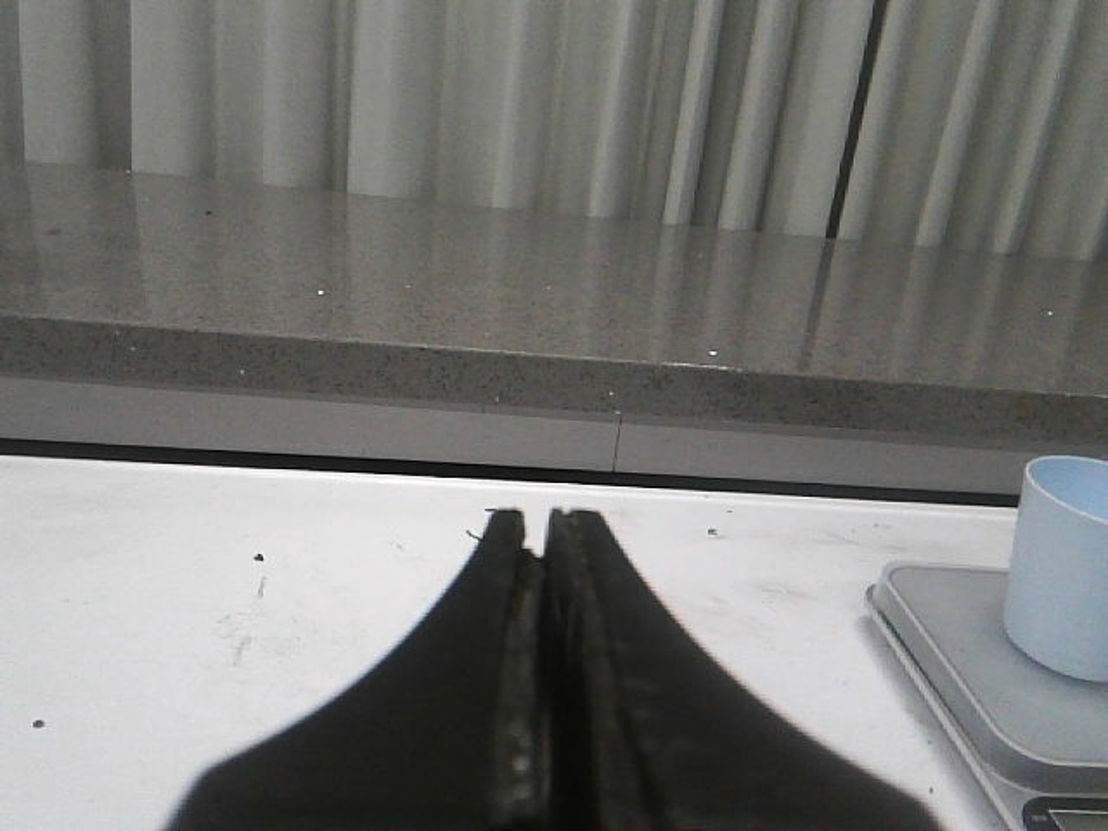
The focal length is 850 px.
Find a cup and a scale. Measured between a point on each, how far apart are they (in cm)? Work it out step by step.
Cup: at (1056, 601), depth ≈ 37.9 cm
Scale: at (1029, 726), depth ≈ 35.8 cm
Difference in the image plane ≈ 5.2 cm
Depth difference = 37.9 − 35.8 = 2.1 cm
Distance = √(difference in the image plane² + depth difference²) = √(5.2² + 2.1²) = 5.6 cm
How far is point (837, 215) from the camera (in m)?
1.09
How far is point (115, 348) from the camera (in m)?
0.55
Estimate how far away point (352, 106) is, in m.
1.02
